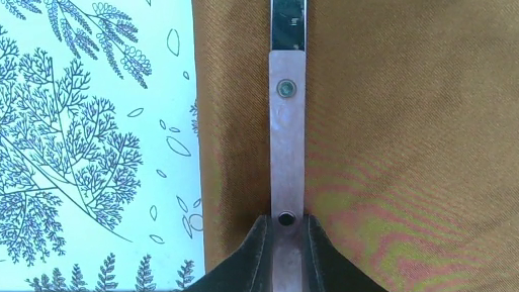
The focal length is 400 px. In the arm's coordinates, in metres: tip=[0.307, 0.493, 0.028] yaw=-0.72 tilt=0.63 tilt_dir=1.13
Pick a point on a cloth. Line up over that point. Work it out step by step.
Cloth: at (461, 116)
Going straight down, the gripper lands at: (291, 220)
Error right in the picture ≈ 0.057 m
Error up in the picture ≈ 0.042 m
Picture right, in the arm's axes = (cos(yaw), sin(yaw)) = (cos(-0.72), sin(-0.72)) = (0.752, -0.659)
Picture up, in the arm's axes = (-sin(yaw), cos(yaw)) = (0.659, 0.752)
Move = error right × picture right + error up × picture up = 0.057 × (0.752, -0.659) + 0.042 × (0.659, 0.752) = (0.071, -0.006) m
New position = tip + move = (0.307, 0.493) + (0.071, -0.006) = (0.378, 0.487) m
Length of the move = √(0.071² + (-0.006)²) = 0.071 m
Lined up to begin with (within 0.02 m)? 0.071 ≥ 0.02, so no
